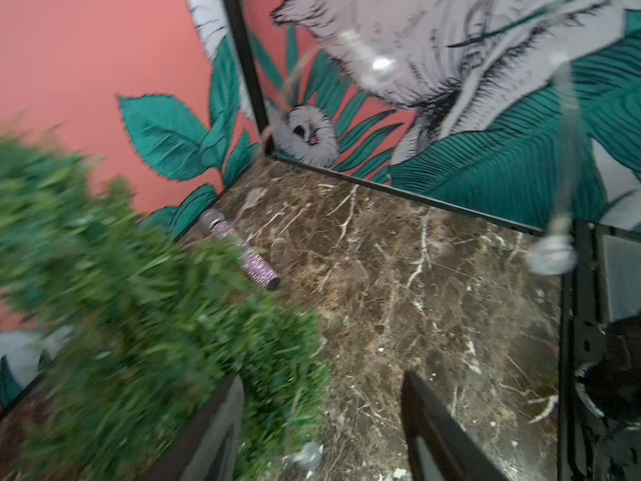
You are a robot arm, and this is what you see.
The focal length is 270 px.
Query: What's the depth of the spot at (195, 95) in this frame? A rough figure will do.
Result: 58 cm
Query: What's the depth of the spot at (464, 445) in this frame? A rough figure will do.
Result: 6 cm
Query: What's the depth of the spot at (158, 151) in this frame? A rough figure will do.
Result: 55 cm
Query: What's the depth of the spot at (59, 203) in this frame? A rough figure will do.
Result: 12 cm
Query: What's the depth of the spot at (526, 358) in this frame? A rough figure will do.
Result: 40 cm
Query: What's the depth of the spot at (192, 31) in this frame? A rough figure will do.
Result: 53 cm
